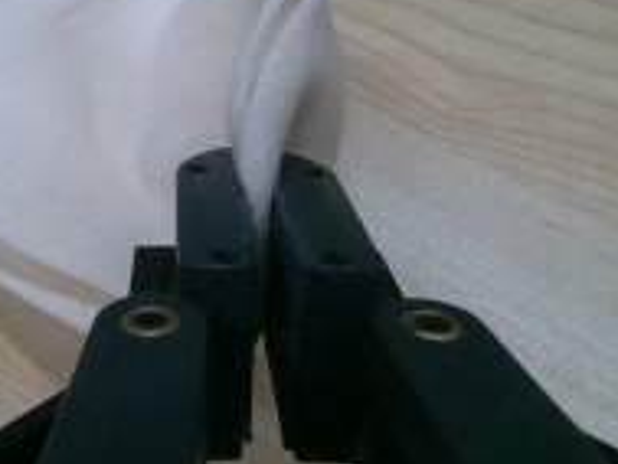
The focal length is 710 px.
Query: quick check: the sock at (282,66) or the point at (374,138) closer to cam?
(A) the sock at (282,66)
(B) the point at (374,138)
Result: A
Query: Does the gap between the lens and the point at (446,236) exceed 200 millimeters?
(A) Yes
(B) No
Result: B
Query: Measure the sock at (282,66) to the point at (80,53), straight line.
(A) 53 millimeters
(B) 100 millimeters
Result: A
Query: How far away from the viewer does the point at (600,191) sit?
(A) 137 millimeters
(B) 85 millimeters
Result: A
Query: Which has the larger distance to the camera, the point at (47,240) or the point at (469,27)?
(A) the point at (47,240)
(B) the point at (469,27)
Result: B
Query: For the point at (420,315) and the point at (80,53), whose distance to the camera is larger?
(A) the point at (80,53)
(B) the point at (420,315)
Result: A
